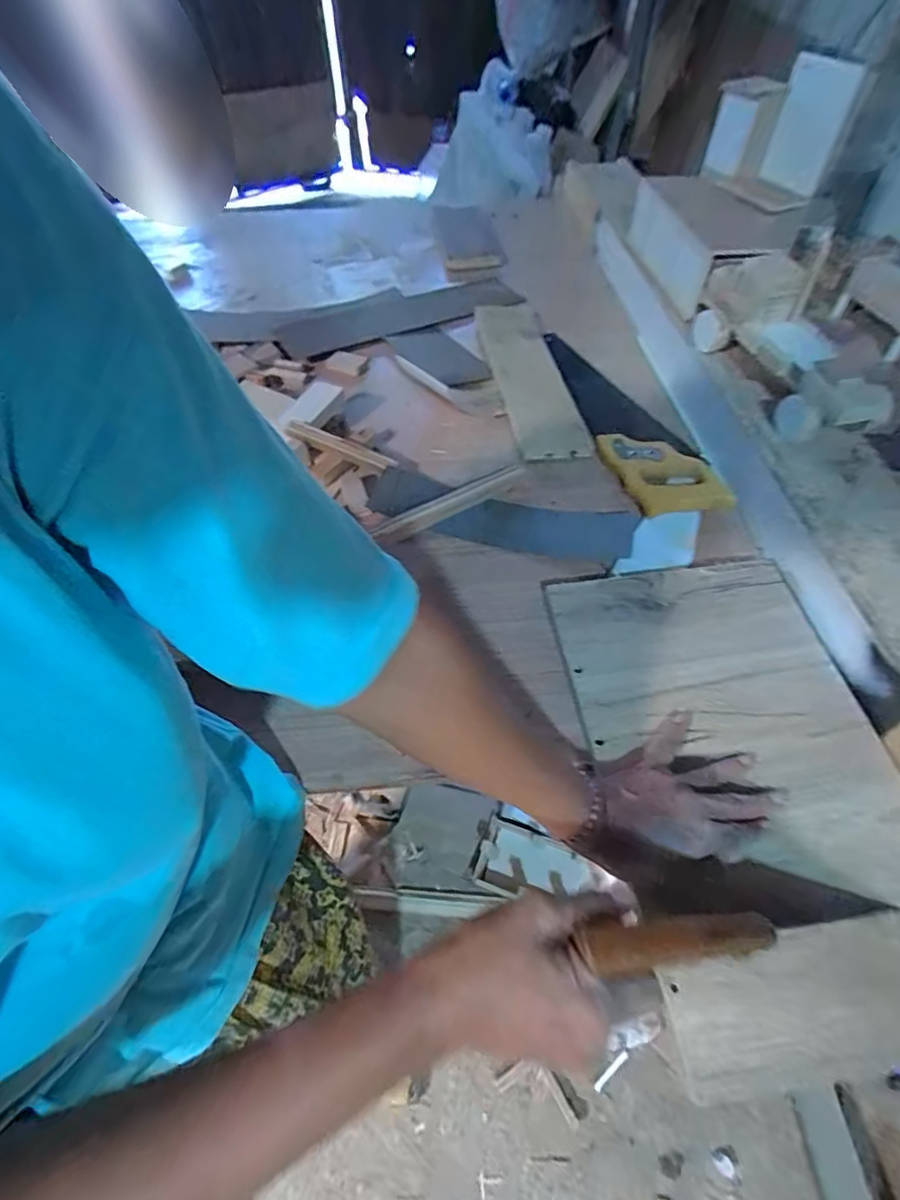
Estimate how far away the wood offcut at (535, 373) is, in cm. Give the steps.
Opposite edges: (500, 306), (562, 460)
Actual span ≈ 23.2 cm
Span in the image = sqrt((562 - 500)^2 + (460 - 306)^2) = 166 px
Focal length ≈ 550 px
Distance = focal length * actual span / span in the image = 550 * 23.2 / 166 = 76.9 cm
